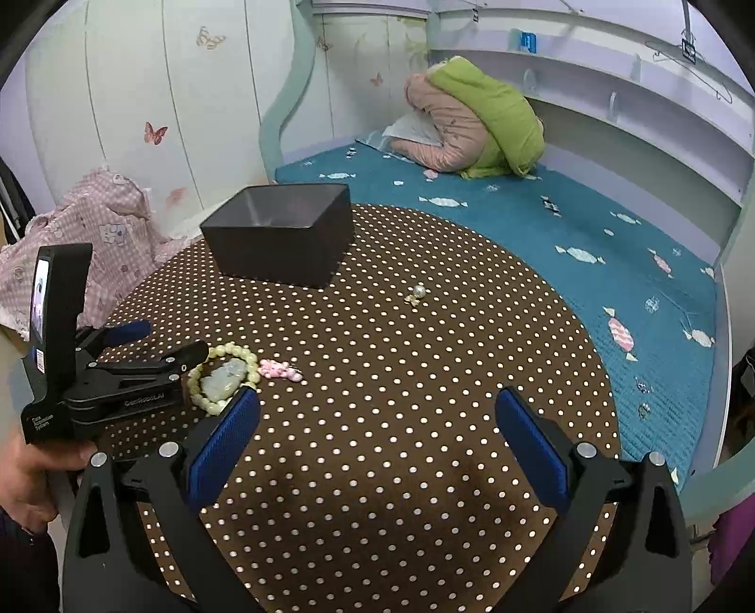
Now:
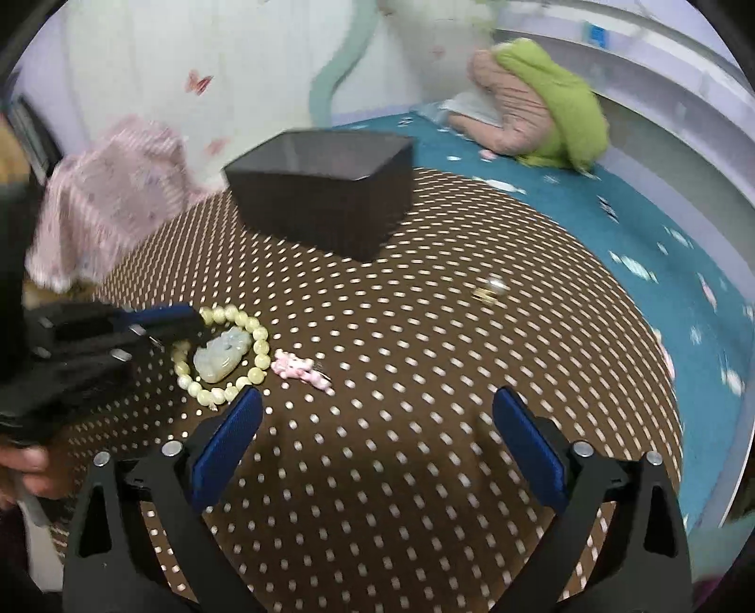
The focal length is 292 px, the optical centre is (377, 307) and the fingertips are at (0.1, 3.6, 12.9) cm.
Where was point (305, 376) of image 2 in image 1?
[284, 374]
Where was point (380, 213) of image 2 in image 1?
[326, 249]
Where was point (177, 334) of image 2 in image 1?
[192, 359]
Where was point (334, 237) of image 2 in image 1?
[294, 272]
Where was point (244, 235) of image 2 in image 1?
[222, 279]
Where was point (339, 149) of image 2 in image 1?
[290, 201]
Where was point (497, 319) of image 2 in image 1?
[424, 316]
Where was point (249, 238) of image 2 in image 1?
[226, 281]
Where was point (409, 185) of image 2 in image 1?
[349, 222]
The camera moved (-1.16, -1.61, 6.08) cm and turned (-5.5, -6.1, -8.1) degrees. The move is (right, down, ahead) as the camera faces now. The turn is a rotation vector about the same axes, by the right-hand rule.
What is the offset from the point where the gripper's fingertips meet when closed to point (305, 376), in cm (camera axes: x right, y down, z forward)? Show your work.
In image 1: (284, 374)
Lens distortion: small
With the camera's turn undone = (284, 374) rotated by (5.5, 6.1, 8.1) degrees = (312, 333)
Parallax in y = 333 − 376 = -43 px
Pixels from centre = 333 − 307 = 26 px
Depth = (focal length × move down − pixels from centre × move ahead) / parallax = (292 × (-1.61) − 26 × 6.08) / (-43) = (-470.12 − 158.08) / (-43) = -628.2 / (-43) = 14.6 cm
Right of the camera ≈ -3.7 cm
Down from the camera ≈ 3.6 cm
Offset = (right, down, depth) − fingertips = (-3.7, 3.6, 14.6) − (0.1, 3.6, 12.9) = (-3.8, 0.0, 1.7) cm
Between the fingers? no
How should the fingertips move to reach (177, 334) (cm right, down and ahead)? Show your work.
In image 1: (192, 359)
Lens distortion: too large to triangulate
Estimated depth ≈ 13.8 cm
Right of the camera ≈ -11.4 cm
Down from the camera ≈ 1.5 cm
Offset = (right, down, depth) − fingertips = (-11.4, 1.5, 13.8) − (0.1, 3.6, 12.9) = (-11.5, -2.1, 0.9) cm
Between the fingers? no
